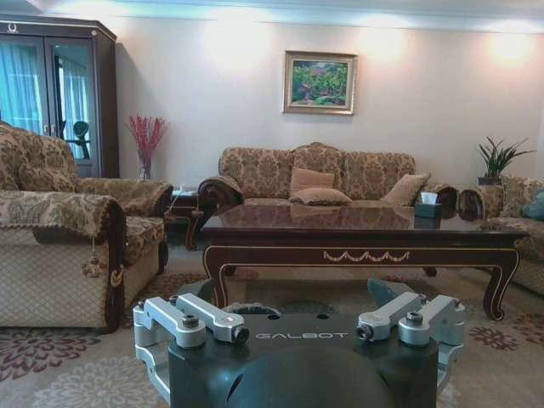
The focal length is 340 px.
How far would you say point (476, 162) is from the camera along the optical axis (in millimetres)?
3926

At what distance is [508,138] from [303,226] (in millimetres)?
3514

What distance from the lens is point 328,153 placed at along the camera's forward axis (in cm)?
360.1

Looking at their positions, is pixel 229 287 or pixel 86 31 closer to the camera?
pixel 229 287

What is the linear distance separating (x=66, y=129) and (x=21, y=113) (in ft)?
1.524

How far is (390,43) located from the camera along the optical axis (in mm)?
3709

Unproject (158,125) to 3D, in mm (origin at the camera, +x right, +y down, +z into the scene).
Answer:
(-1261, -912, 3662)

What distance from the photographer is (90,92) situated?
324.2 cm

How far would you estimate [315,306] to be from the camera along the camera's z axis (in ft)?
6.557

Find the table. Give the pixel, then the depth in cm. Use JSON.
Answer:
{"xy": [361, 239], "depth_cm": 174.3}

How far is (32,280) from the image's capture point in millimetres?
1540

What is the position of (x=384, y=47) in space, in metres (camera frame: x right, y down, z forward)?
(1.241, -1.801, 3.711)

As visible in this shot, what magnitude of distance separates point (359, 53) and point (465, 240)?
8.928ft

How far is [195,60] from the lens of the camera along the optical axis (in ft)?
11.989

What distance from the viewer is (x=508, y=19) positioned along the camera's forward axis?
3.723m

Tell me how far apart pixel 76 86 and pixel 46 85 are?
26.9 cm

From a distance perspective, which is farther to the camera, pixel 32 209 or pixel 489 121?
pixel 489 121

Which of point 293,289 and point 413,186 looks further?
point 413,186
